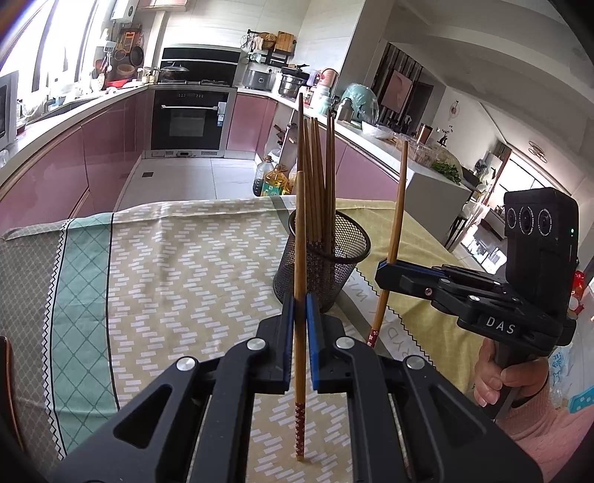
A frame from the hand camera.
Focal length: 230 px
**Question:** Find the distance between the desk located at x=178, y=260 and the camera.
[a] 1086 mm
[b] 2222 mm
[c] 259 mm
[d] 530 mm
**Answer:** c

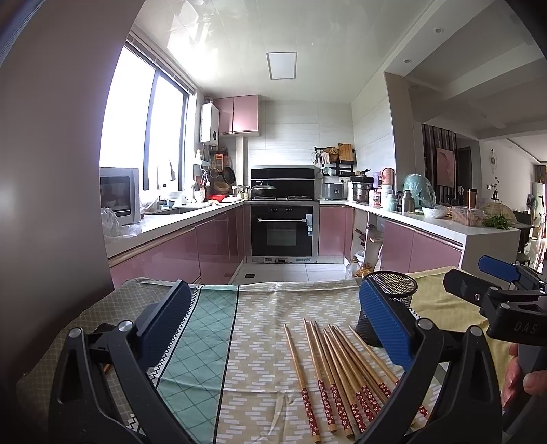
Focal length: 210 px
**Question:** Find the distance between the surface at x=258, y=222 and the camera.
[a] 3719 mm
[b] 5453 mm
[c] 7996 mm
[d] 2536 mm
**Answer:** d

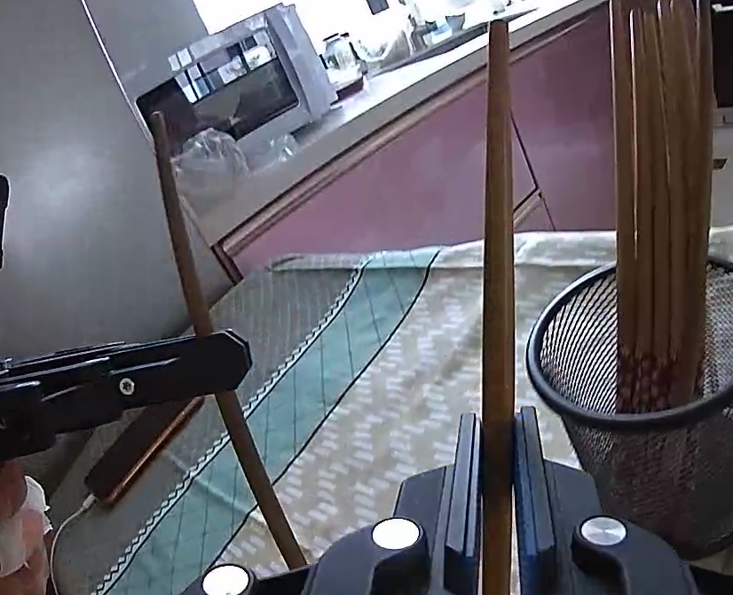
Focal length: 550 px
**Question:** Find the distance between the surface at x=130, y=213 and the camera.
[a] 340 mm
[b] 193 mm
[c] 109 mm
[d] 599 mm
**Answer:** d

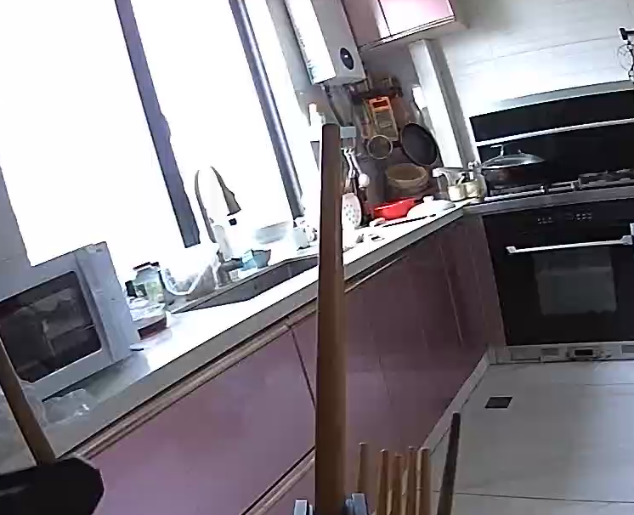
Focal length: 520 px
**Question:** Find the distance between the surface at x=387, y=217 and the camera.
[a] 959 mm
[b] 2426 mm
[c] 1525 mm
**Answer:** b

